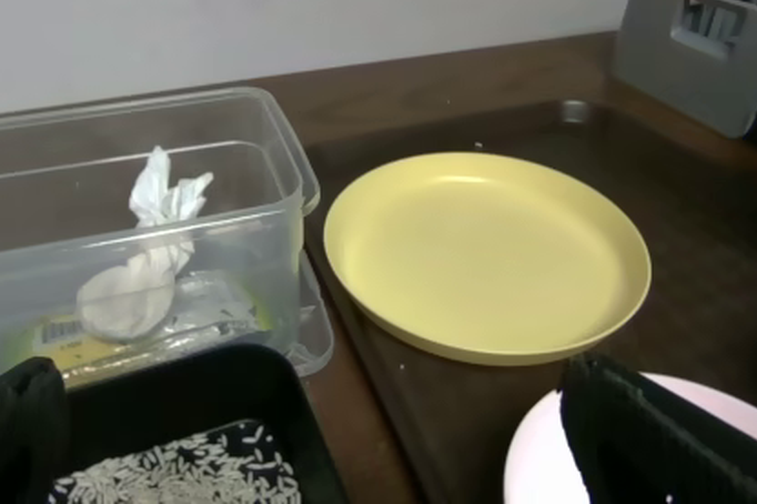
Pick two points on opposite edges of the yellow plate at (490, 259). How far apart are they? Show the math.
True size ≈ 18.1 cm
Edges: (324, 232), (649, 286)
Size in pixels = √((649 - 324)² + (286 - 232)²) = 329 px
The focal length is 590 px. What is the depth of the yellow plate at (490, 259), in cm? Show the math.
Distance from the camera = focal length × true size / size in pixels = 590 × 18.1 / 329 = 32.5 cm
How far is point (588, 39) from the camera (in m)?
0.679
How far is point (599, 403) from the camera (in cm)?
8.0
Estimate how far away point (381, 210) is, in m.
0.395
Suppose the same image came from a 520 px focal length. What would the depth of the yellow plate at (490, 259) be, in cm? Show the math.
Distance from the camera = focal length × true size / size in pixels = 520 × 18.1 / 329 = 28.6 cm
